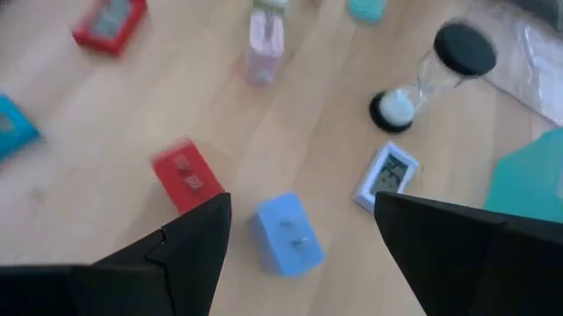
Is the red block beyond where the jaws end up after a 0.1 m advance along their pointing direction? Return a boolean.
Answer: False
How much do the fingers need to go left or right to get in line with the red block (m)? Reply in plain English.
Answer: It's 0.066 m left.
